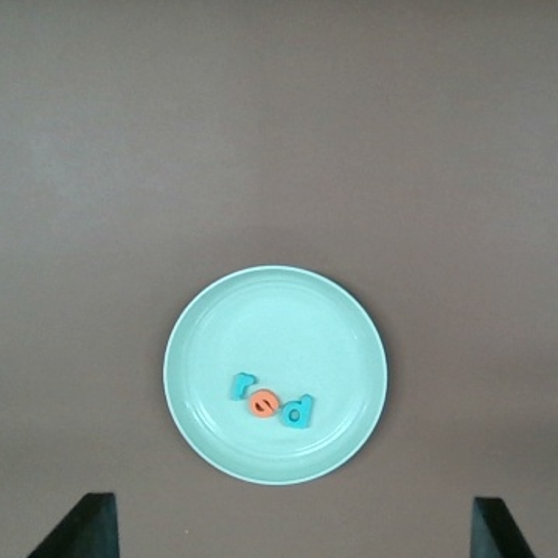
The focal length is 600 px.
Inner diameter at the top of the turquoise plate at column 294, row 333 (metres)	0.189 meters
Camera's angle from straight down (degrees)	8 deg
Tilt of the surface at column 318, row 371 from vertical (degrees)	90 deg
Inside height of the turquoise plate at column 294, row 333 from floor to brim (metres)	0.016 meters
